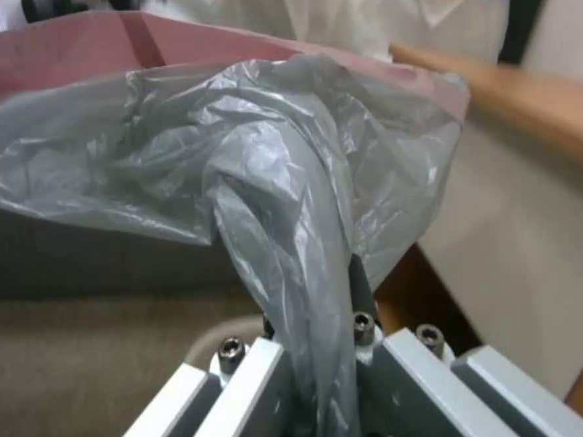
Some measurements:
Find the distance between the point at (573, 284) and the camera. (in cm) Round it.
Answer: 24 centimeters
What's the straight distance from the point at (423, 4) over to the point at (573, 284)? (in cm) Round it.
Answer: 46 centimeters
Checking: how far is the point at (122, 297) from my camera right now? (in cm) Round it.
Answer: 70 centimeters
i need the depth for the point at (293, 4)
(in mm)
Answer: 424 millimeters
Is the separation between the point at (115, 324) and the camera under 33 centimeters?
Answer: no
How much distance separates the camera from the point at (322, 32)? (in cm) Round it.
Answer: 49 centimeters
